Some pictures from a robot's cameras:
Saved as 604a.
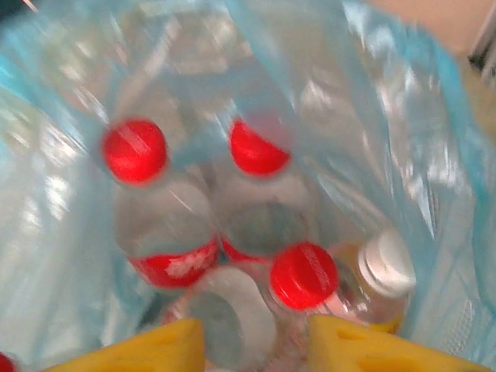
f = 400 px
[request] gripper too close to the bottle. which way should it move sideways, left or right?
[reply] Right.
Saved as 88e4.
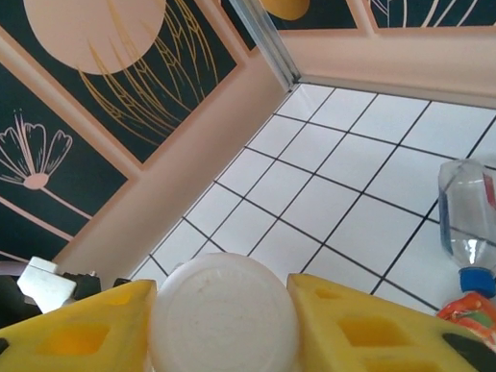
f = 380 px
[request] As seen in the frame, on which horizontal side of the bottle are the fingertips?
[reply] Left.
